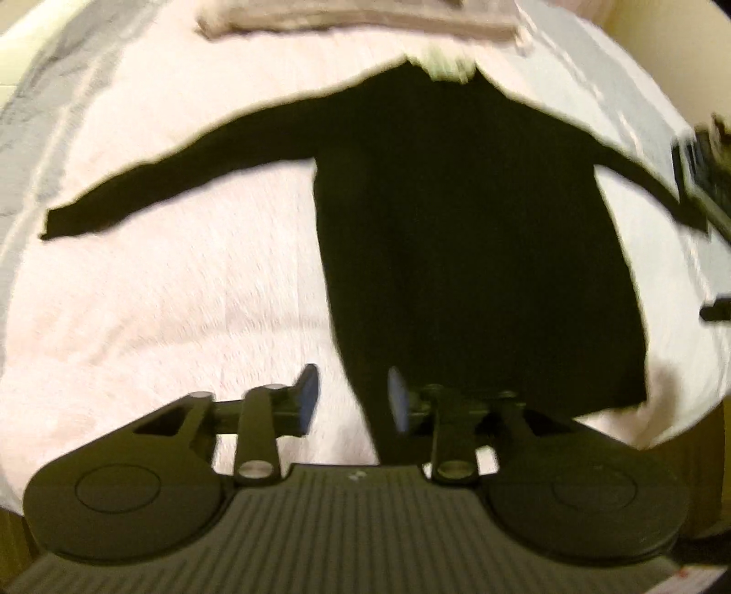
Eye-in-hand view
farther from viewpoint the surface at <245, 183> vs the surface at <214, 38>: the surface at <214, 38>
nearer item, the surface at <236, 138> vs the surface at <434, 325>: the surface at <434, 325>
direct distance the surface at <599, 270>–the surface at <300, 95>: 48.7 centimetres
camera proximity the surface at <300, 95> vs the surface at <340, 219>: the surface at <340, 219>
